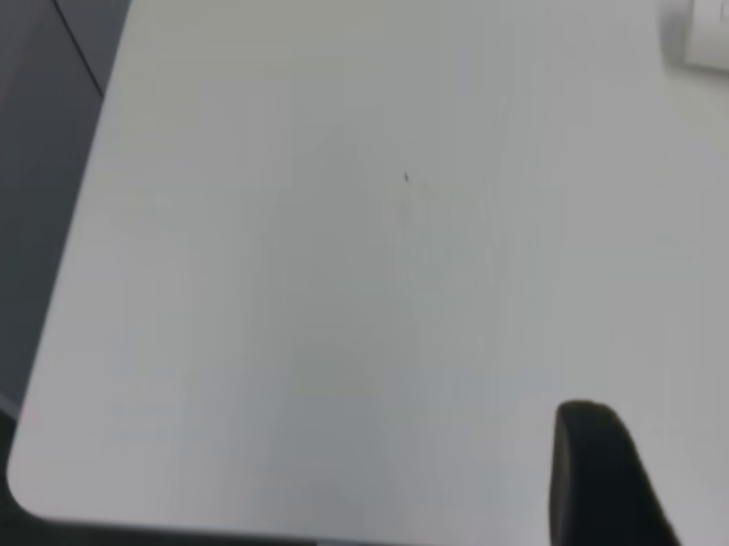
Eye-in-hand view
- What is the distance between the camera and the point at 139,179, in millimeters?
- 598mm.
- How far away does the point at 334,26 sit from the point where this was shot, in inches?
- 25.5in.
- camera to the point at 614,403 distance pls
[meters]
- 0.512m.
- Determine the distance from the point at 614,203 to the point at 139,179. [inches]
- 12.6in.
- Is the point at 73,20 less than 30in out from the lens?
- No.
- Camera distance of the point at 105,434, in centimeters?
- 52.3cm.
